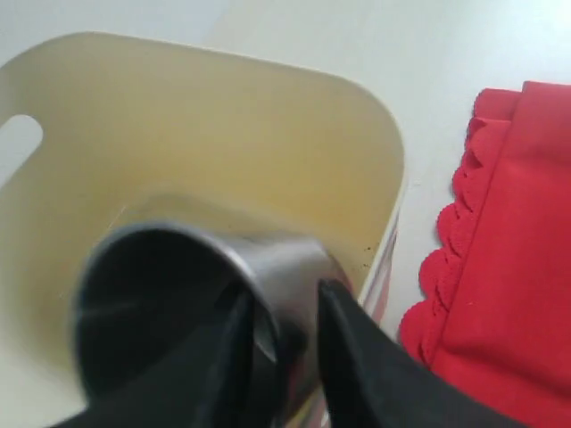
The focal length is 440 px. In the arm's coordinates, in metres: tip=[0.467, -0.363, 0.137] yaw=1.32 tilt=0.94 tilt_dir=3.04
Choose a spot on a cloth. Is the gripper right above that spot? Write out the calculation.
Cloth: at (491, 327)
Where the gripper would land: (340, 396)
Error right in the image: about 0.088 m
Error up in the image: about 0.035 m
Image right, in the arm's axes = (cos(yaw), sin(yaw)) = (cos(1.32), sin(1.32)) = (0.248, 0.969)
Image up, in the arm's axes = (-sin(yaw), cos(yaw)) = (-0.969, 0.248)
Move = error right * image right + error up * image up = 0.088 * (0.248, 0.969) + 0.035 * (-0.969, 0.248) = (-0.012, 0.094) m
Goal = tip + move = (0.467, -0.363) + (-0.012, 0.094) = (0.455, -0.269) m
Length of the move = sqrt((-0.012)^2 + 0.094^2) = 0.095 m
Lined up (within 0.02 m)? 0.095 >= 0.02, so no
